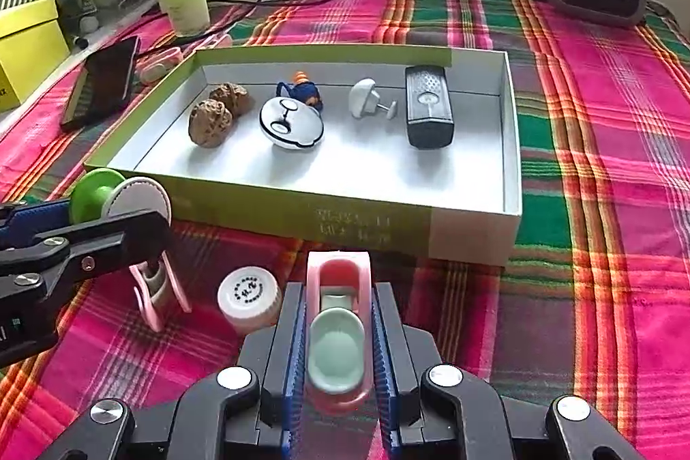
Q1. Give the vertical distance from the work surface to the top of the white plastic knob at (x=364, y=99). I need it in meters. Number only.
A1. 0.03

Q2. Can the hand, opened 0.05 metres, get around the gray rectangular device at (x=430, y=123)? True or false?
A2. True.

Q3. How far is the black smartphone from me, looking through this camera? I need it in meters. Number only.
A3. 0.37

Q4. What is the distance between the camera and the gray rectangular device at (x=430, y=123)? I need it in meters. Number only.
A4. 0.23

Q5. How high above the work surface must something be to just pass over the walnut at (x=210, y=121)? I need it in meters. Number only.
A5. 0.03

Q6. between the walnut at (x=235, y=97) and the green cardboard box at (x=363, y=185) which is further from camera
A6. walnut

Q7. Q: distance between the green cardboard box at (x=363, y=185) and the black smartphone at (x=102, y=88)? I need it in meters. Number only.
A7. 0.30

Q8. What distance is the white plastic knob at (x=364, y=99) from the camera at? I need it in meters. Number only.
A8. 0.26

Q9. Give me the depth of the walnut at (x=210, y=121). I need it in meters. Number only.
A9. 0.26

